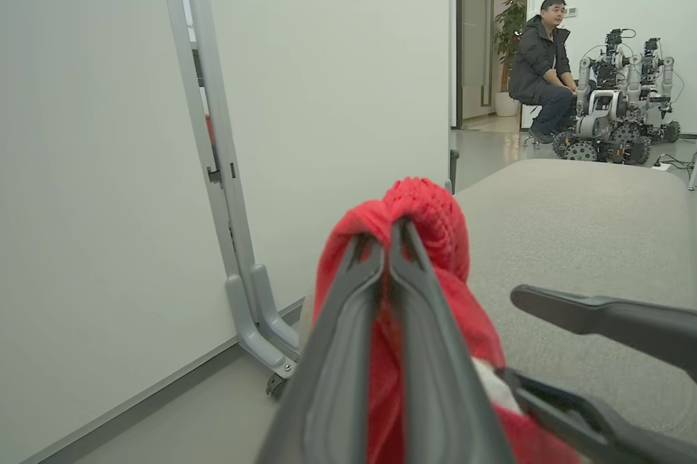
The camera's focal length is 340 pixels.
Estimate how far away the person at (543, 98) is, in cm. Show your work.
Actual size ~ 106.4 cm
Edge pixels: (532, 17), (550, 142)
Size in the image = sqrt((550 - 532)**2 + (142 - 17)**2) = 126 px
Depth = focal length * actual size / size in the image = 340 * 106.4 / 126 = 287.1 cm
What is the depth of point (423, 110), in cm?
131.9
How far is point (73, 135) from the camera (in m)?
0.552
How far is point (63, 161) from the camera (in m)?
0.547
